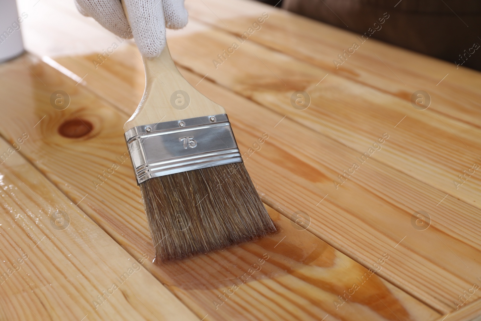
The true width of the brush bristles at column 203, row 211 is 0.079m.
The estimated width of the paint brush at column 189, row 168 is 0.072m.
